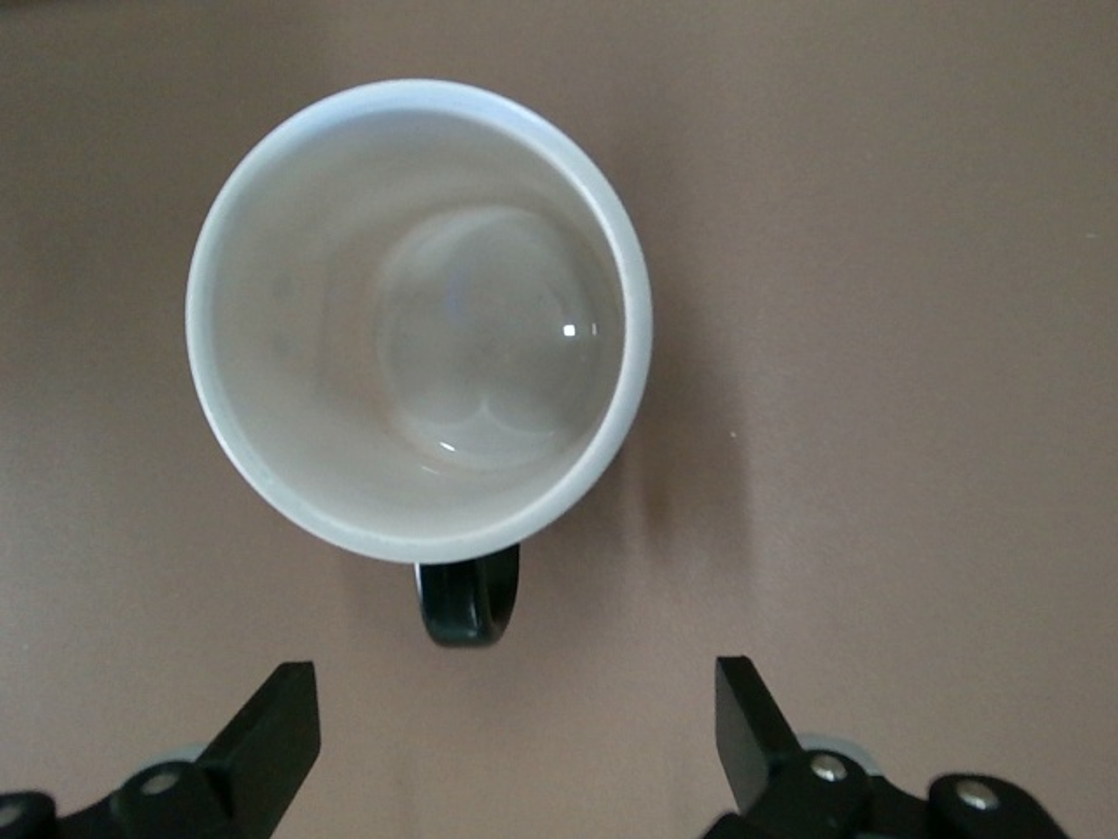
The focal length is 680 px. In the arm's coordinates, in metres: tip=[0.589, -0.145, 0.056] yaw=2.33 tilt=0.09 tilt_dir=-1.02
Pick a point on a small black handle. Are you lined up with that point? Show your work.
Small black handle: pixel (467, 598)
Where the gripper would land: (544, 583)
Error right in the picture ≈ -0.011 m
Error up in the picture ≈ 0.020 m (measured in the arm's xy plane; from this camera angle, the point appears below the landing spot)
Picture right, in the arm's axes = (cos(yaw), sin(yaw)) = (cos(2.33), sin(2.33)) = (-0.688, 0.725)
Picture up, in the arm's axes = (-sin(yaw), cos(yaw)) = (-0.725, -0.688)
Move = error right × picture right + error up × picture up = -0.011 × (-0.688, 0.725) + 0.020 × (-0.725, -0.688) = (-0.007, -0.022) m
Goal = tip + move = (0.589, -0.145) + (-0.007, -0.022) = (0.582, -0.167) m
Length of the move = √((-0.007)² + (-0.022)²) = 0.023 m
Lined up (within 0.02 m)? 0.023 ≥ 0.02, so no
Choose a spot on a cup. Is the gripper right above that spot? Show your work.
Cup: pixel (421, 306)
Where the gripper would land: (544, 583)
Error right in the picture ≈ -0.039 m
Error up in the picture ≈ 0.092 m
Picture right, in the arm's axes = (cos(yaw), sin(yaw)) = (cos(2.33), sin(2.33)) = (-0.688, 0.725)
Picture up, in the arm's axes = (-sin(yaw), cos(yaw)) = (-0.725, -0.688)
Move = error right × picture right + error up × picture up = -0.039 × (-0.688, 0.725) + 0.092 × (-0.725, -0.688) = (-0.040, -0.092) m
Goal = tip + move = (0.589, -0.145) + (-0.040, -0.092) = (0.549, -0.237) m
Length of the move = √((-0.040)² + (-0.092)²) = 0.100 m
Lined up (within 0.02 m)? 0.100 ≥ 0.02, so no
